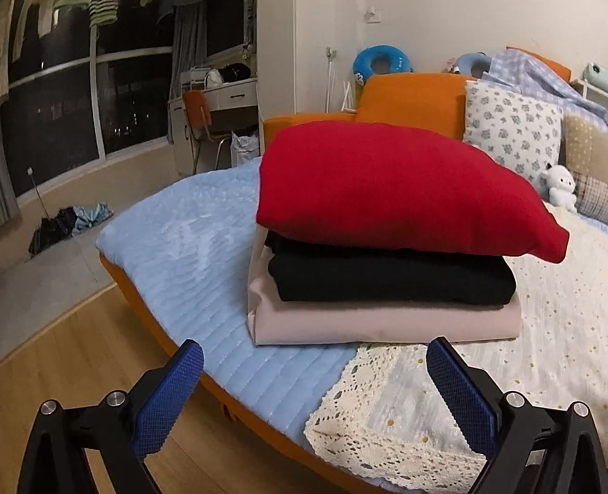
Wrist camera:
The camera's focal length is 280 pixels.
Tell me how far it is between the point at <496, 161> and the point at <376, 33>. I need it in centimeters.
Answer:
110.9 cm
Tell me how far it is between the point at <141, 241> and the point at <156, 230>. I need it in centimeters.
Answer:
4.5 cm
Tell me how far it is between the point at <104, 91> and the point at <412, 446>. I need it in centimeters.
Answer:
276.4 cm
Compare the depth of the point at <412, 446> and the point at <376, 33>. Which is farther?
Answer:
the point at <376, 33>
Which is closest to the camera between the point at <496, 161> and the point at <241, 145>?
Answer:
the point at <496, 161>
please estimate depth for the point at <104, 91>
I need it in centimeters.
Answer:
164.2 cm
